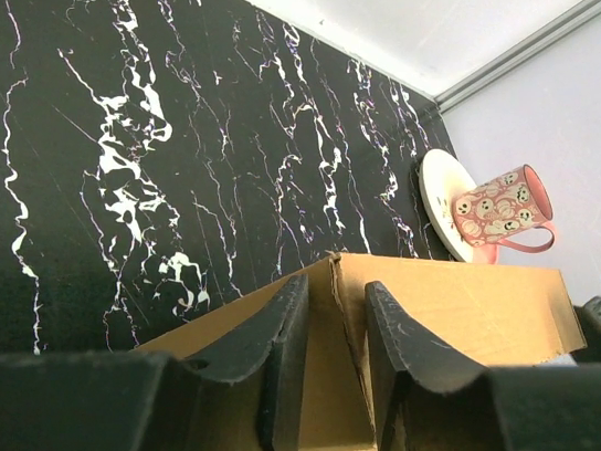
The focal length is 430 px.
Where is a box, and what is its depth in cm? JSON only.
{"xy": [505, 315], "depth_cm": 22.9}
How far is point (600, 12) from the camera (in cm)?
70.2
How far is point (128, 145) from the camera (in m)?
0.309
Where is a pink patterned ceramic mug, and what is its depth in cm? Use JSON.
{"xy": [510, 205], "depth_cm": 59.0}
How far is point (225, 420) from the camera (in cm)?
5.1
